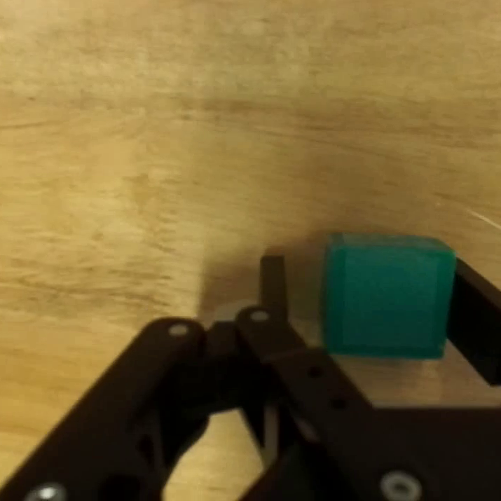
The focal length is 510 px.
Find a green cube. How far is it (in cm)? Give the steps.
Pixel: (387, 270)
Edges: (323, 291), (450, 300)
Apparent span = sqrt((450 - 323)**2 + (300 - 291)**2) = 127 px
Physical span ~ 3.5 cm
Distance from the camera = focal length * physical span / apparent span = 510 * 3.5 / 127 = 14.1 cm
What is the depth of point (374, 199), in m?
0.163
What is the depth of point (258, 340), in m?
0.113
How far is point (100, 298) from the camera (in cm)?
17.6
